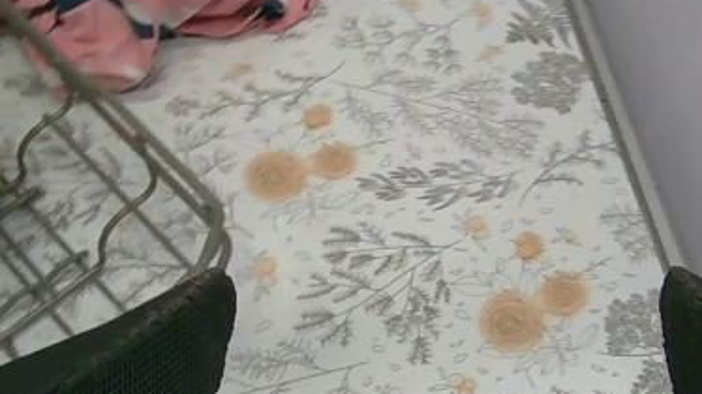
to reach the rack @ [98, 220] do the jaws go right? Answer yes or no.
no
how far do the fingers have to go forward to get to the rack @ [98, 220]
around 19.8 cm
